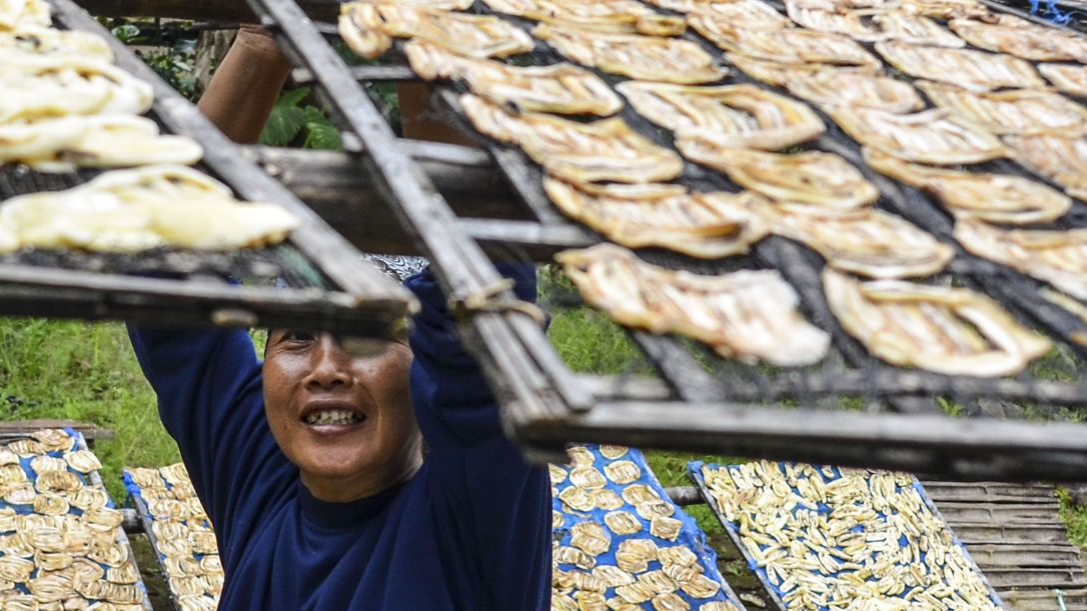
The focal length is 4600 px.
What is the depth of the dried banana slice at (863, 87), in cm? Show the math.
Edge pixels: (785, 84), (921, 95)
Real size ≈ 10.6 cm
Size in pixels = √((921 - 785)² + (95 - 84)²) = 136 px
Distance = focal length · real size / size in pixels = 4600 · 10.6 / 136 = 358.5 cm
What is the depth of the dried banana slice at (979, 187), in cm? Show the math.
Edge pixels: (867, 163), (1071, 203)
Real size ≈ 15.3 cm
Size in pixels = √((1071 - 867)² + (203 - 163)²) = 208 px
Distance = focal length · real size / size in pixels = 4600 · 15.3 / 208 = 338.4 cm
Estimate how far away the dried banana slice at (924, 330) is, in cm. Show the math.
Edge pixels: (830, 310), (1053, 343)
Real size ≈ 15.6 cm
Size in pixels = √((1053 - 830)² + (343 - 310)²) = 225 px
Distance = focal length · real size / size in pixels = 4600 · 15.6 / 225 = 318.9 cm
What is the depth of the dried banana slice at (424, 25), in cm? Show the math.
Edge pixels: (339, 31), (525, 32)
Real size ≈ 14.3 cm
Size in pixels = √((525 - 339)² + (32 - 31)²) = 186 px
Distance = focal length · real size / size in pixels = 4600 · 14.3 / 186 = 353.7 cm
